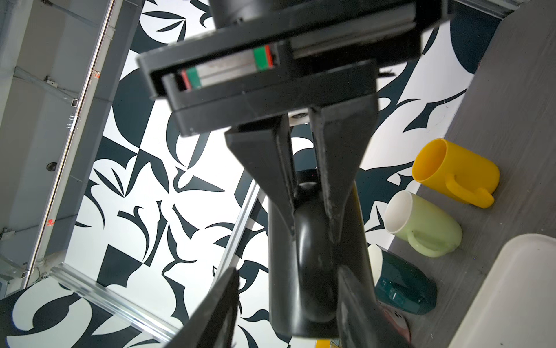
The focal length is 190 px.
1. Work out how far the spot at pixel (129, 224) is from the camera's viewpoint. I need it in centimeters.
64.8 centimeters
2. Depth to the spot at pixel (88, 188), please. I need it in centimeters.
65.9 centimeters
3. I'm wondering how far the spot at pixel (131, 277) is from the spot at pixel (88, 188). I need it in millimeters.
320 millimeters
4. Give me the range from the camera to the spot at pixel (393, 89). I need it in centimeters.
54.4 centimeters
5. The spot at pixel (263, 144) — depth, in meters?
0.073 meters
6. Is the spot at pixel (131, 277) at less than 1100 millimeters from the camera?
yes
